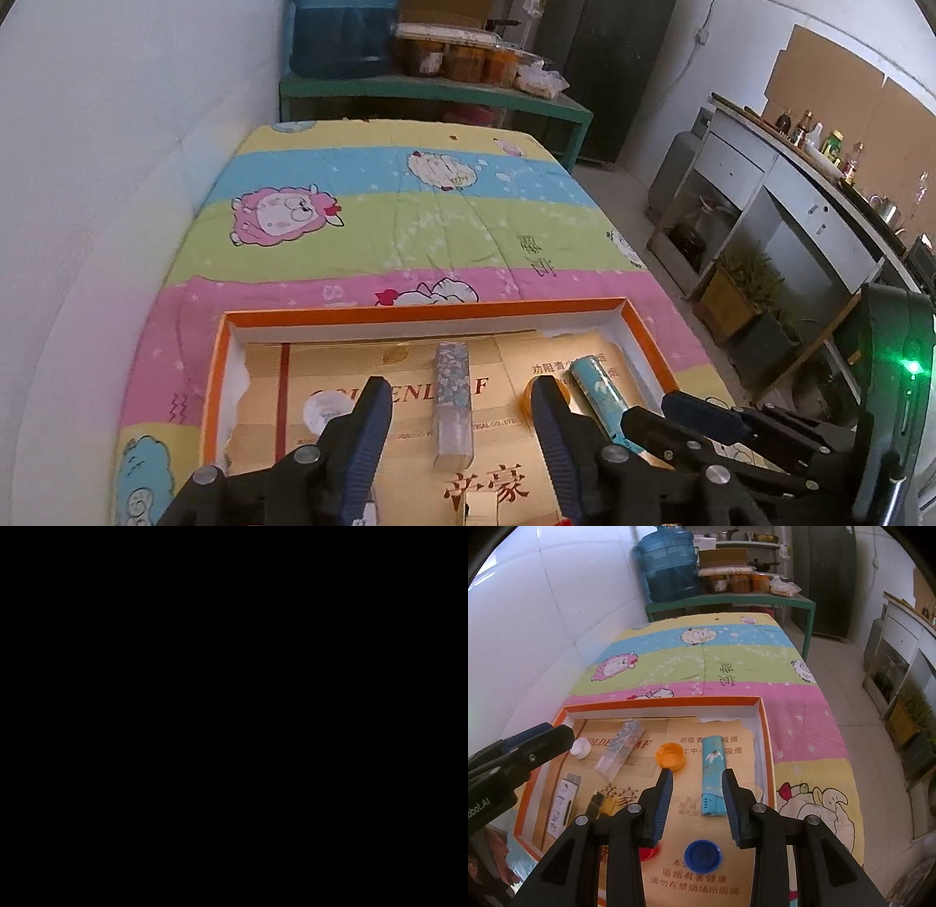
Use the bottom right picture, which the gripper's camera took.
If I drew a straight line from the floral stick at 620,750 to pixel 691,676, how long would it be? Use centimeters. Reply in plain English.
A string stretched from the floral stick at 620,750 to pixel 691,676 would measure 16.2cm.

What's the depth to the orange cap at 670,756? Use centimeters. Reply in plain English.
The orange cap at 670,756 lies at roughly 18.6cm from the camera.

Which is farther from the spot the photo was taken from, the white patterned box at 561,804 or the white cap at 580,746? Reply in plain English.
From the camera's viewpoint, the farther of the white patterned box at 561,804 and the white cap at 580,746 is the white cap.

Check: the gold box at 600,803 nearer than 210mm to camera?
Yes

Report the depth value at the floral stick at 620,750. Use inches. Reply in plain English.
In camera coordinates, the floral stick at 620,750 has a depth of 7.2in.

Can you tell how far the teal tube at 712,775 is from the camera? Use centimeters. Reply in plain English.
The teal tube at 712,775 lies at roughly 15.9cm from the camera.

